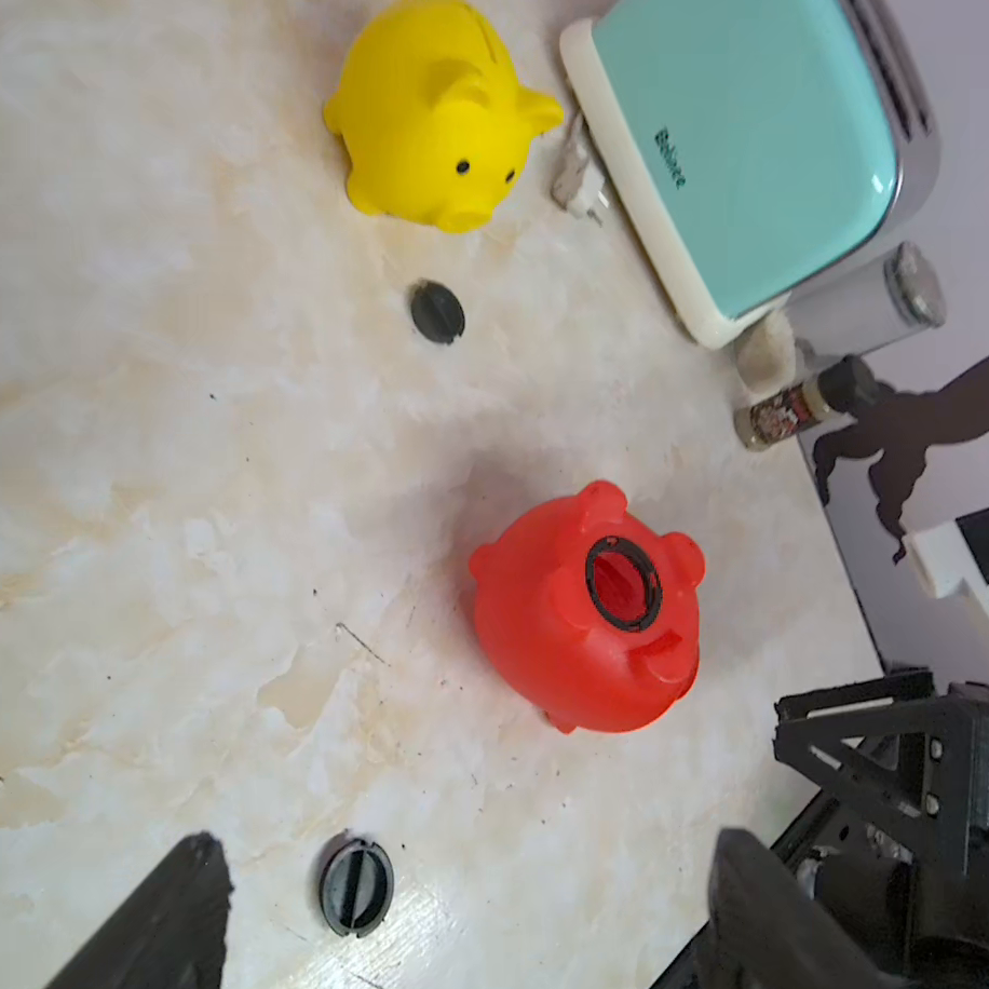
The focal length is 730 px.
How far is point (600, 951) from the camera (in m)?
0.394
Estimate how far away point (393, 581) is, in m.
0.377
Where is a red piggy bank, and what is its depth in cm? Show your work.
Pixel: (584, 609)
Endpoints: (507, 679), (691, 540)
Size in the image = sqrt((691 - 507)^2 + (679 - 540)^2) = 231 px
Real size ≈ 11.1 cm
Distance = focal length * real size / size in the image = 730 * 11.1 / 231 = 35.1 cm
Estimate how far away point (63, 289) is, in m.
0.314
